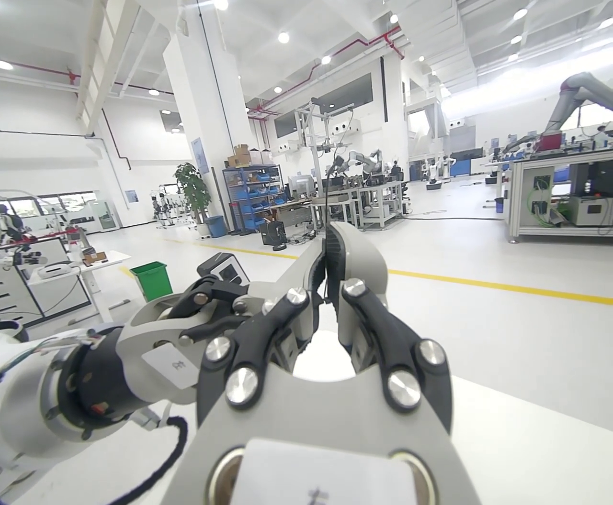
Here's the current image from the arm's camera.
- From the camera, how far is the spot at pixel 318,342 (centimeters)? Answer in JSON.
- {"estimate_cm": 54.2}
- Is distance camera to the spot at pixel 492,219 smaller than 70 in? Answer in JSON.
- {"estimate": false}
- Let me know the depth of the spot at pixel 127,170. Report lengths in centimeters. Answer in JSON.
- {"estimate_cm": 633.1}
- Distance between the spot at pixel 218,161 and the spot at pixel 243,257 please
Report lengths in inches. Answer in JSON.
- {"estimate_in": 86.9}
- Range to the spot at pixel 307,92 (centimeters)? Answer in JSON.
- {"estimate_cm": 681.2}
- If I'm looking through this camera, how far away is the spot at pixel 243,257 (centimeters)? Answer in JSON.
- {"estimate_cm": 349.5}
